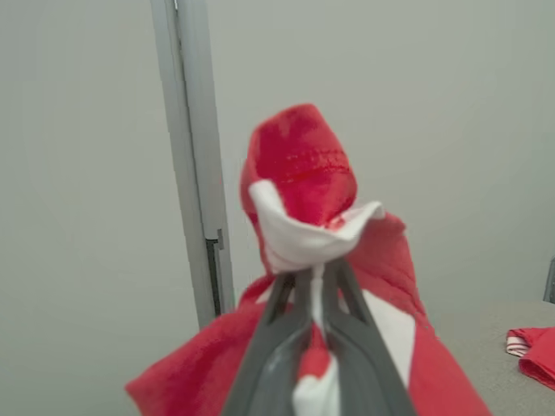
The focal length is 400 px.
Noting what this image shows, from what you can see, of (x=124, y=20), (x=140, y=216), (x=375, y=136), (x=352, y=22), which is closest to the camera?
(x=124, y=20)

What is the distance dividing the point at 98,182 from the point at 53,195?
5.6 cm

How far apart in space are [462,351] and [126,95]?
0.573m

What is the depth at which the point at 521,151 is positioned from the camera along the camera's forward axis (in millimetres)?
1012

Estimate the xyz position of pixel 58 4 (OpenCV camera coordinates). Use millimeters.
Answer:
(-256, -240, 506)

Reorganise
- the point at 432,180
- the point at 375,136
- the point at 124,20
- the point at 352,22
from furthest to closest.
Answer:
the point at 432,180 → the point at 375,136 → the point at 352,22 → the point at 124,20

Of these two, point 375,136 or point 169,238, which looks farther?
point 375,136

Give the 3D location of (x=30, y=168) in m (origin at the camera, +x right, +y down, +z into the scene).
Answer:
(-0.305, -0.048, 0.529)

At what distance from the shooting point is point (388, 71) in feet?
2.443

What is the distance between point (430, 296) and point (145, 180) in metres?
0.735

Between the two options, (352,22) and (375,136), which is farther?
(375,136)

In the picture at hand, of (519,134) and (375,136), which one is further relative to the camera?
(519,134)

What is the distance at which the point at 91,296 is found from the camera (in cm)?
59.8

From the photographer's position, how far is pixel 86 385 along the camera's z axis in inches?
24.48

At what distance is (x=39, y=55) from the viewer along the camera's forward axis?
20.00 inches

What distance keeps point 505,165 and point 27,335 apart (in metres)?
1.072

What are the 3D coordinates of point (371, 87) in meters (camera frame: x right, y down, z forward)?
(0.174, -0.223, 0.734)

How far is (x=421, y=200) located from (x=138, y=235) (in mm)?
589

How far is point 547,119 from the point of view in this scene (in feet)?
3.400

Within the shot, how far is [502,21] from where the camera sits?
0.853m

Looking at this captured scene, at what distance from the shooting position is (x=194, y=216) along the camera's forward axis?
640 millimetres

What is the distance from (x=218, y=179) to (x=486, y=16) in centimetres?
68.4

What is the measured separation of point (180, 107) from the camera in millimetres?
594
